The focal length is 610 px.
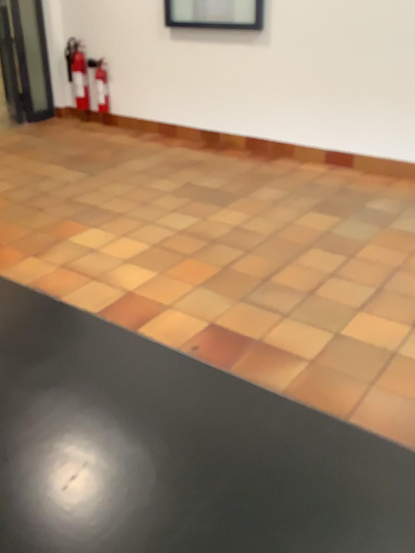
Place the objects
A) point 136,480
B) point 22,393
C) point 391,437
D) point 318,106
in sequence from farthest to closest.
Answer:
point 318,106 > point 22,393 > point 391,437 > point 136,480

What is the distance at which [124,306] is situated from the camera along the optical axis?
291cm

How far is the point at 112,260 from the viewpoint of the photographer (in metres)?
3.34

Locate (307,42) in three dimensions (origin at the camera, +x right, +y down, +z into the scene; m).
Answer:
(0.76, -1.78, 4.59)

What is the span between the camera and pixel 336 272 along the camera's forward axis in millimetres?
3223

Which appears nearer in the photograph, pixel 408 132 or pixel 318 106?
pixel 408 132

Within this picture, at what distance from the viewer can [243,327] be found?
2761 mm

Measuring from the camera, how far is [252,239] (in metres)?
3.58

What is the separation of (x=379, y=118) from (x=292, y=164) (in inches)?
28.7

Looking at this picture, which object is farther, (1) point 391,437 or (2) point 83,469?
(1) point 391,437

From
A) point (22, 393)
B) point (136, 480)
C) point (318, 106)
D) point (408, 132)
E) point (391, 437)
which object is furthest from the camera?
point (318, 106)

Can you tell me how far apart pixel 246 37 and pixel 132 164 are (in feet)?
4.57

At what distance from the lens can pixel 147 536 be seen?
1.78m

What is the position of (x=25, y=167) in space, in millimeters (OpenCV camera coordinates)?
(-1431, -856, 4718)

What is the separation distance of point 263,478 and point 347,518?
27 centimetres

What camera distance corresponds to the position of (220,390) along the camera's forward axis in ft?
7.78

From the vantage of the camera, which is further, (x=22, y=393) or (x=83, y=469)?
(x=22, y=393)

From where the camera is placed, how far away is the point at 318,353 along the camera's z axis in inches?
102

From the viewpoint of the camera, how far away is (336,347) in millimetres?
2616

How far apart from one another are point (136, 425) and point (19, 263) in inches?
58.1

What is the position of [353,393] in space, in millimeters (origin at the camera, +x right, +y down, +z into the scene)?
(543, 436, 2349)

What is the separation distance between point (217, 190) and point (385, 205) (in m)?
1.13

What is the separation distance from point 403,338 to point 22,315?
1.70 m
